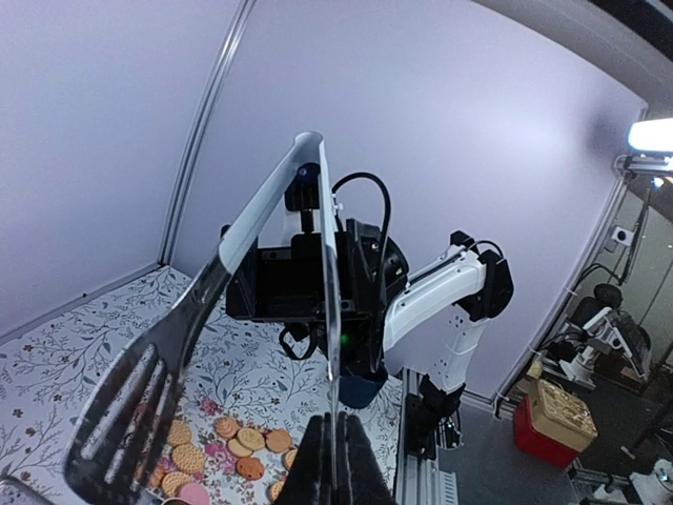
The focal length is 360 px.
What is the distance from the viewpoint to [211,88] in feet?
2.691

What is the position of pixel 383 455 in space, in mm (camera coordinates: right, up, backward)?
(94, -388, -592)

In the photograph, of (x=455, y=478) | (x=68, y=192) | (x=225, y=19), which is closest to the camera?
(x=68, y=192)

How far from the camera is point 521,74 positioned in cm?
68.9

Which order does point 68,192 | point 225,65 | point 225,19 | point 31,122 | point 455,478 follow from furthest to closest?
point 225,65, point 225,19, point 455,478, point 68,192, point 31,122

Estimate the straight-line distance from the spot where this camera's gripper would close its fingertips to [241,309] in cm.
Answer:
17.0

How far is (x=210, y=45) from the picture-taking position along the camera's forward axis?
0.739 metres

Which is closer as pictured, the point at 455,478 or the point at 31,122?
the point at 31,122

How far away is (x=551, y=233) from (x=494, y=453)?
21.23 inches

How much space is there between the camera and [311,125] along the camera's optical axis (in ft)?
2.670

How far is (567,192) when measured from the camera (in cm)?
72.6

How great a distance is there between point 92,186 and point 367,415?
2.361 ft

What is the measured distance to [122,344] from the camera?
23.17 inches

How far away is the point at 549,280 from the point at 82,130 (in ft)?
3.461

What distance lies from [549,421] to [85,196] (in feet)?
3.692

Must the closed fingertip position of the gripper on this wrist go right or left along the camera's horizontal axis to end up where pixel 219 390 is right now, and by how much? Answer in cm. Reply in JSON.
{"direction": "left", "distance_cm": 20.9}

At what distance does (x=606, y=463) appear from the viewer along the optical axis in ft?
2.222

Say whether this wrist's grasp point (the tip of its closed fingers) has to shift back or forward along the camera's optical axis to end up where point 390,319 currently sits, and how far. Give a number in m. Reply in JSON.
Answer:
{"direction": "forward", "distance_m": 0.309}

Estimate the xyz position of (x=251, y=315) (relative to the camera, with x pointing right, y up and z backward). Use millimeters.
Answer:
(-60, -49, -255)

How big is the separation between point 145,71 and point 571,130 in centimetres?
94.3

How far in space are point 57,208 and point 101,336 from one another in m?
0.252

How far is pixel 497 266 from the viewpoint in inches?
17.39

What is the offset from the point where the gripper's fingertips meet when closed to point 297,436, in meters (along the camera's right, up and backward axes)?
(-0.064, -0.279, -0.476)

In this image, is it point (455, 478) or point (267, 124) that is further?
point (267, 124)

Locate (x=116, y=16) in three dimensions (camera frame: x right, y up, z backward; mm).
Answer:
(-364, 388, -438)

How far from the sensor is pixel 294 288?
277 mm
